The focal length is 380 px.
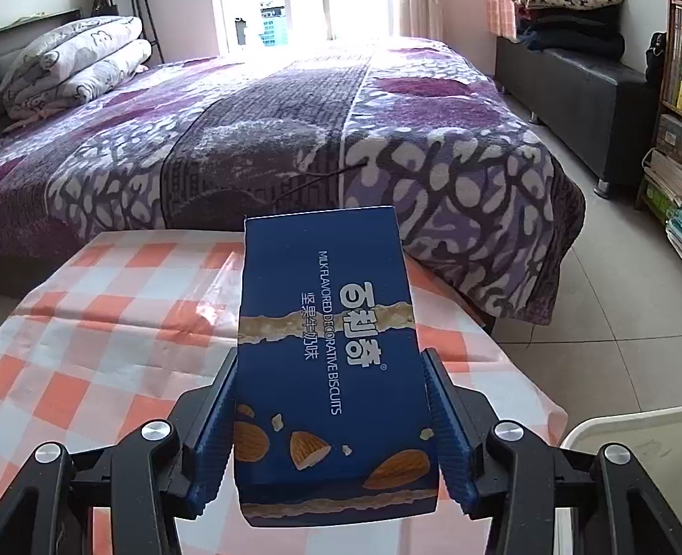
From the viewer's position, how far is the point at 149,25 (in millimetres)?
2011

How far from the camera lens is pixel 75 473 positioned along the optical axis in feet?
0.20

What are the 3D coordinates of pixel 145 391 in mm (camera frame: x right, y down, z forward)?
(-169, 100, 292)

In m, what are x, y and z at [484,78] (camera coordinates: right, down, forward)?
(0.325, -0.442, 0.737)

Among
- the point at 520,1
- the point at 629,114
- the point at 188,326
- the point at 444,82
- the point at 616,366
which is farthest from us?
the point at 520,1

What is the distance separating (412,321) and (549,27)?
1.75 m

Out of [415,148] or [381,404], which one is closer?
[381,404]

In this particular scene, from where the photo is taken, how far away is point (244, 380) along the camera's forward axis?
10.3cm

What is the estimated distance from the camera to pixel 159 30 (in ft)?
6.73

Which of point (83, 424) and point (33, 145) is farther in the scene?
point (33, 145)

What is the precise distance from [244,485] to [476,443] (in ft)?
0.20

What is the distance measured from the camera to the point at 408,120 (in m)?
0.50

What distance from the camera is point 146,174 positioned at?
1.637 ft

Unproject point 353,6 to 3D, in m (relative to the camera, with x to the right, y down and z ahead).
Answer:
(0.085, -1.709, 1.997)

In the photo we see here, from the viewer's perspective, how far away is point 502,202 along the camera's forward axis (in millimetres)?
418

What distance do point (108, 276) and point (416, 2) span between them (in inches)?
86.54

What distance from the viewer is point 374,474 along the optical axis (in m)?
0.09

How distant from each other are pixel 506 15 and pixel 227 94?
1.65 meters

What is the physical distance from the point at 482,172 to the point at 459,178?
0.098ft

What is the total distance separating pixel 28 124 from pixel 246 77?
1214 mm

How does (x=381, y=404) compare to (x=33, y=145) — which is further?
(x=33, y=145)

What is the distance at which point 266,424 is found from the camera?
3.82 inches

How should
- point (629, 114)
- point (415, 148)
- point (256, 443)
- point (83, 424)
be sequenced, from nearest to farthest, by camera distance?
1. point (256, 443)
2. point (83, 424)
3. point (415, 148)
4. point (629, 114)
